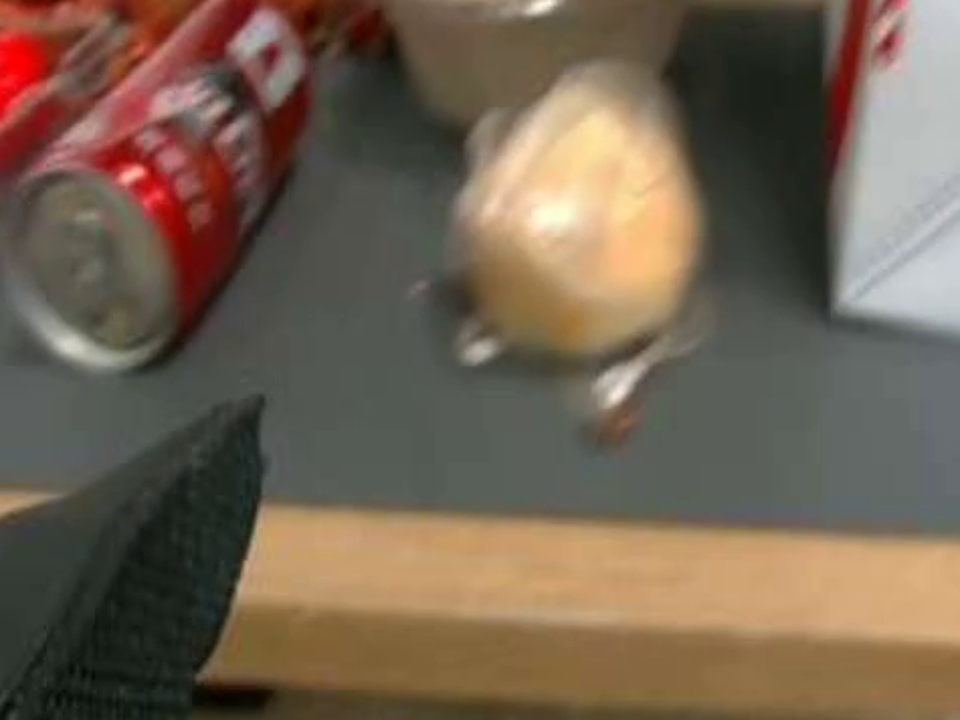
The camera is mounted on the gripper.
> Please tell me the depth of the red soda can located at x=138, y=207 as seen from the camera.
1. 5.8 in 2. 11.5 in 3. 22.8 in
2.
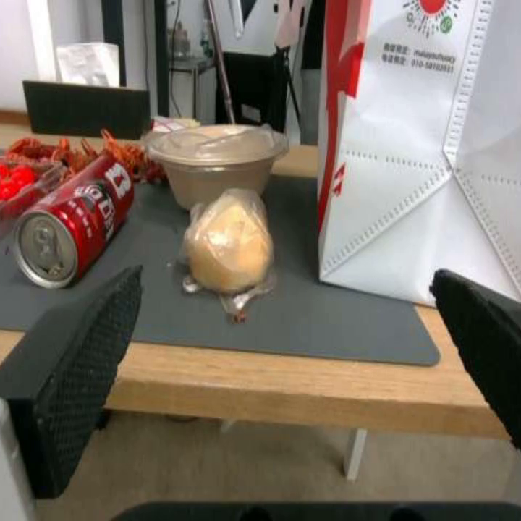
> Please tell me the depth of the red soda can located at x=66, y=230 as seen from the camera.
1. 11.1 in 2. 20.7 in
1.
